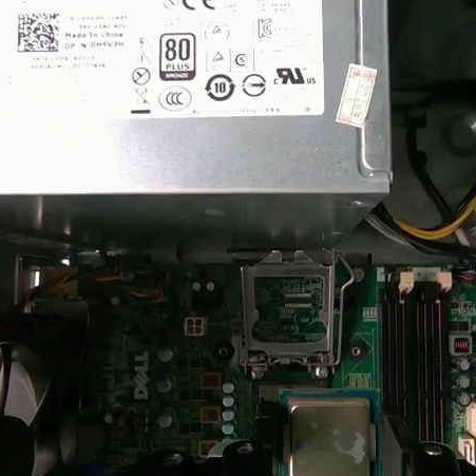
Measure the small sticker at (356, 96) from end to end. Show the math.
True size: about 1.5 cm
Edges: (349, 125), (364, 67)
Size in the image = sqrt((364 - 349)^2 + (125 - 67)^2) = 60 px
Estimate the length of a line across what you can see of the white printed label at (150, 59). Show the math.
True size: about 7.5 cm
Edges: (12, 59), (322, 59)
Size in the image = 322 - 12 = 310 px
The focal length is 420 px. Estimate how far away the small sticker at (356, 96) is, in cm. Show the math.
Depth = focal length * true size / size in the image = 420 * 1.5 / 60 = 10.5 cm
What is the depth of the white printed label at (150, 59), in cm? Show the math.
Depth = focal length * true size / size in the image = 420 * 7.5 / 310 = 10.2 cm
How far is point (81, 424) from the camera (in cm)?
22.5
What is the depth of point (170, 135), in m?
0.099
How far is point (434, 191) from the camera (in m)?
0.249
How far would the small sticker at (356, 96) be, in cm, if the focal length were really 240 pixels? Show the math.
Depth = focal length * true size / size in the image = 240 * 1.5 / 60 = 6.0 cm
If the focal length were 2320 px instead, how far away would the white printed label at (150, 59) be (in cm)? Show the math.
Depth = focal length * true size / size in the image = 2320 * 7.5 / 310 = 56.1 cm
